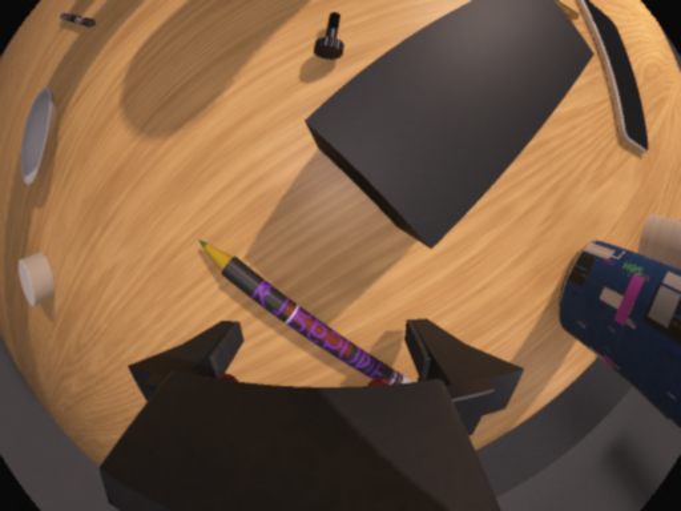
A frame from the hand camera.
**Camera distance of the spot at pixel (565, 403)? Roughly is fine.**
114 cm

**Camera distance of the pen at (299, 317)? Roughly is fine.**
10 cm

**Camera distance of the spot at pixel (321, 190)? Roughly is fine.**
10 cm

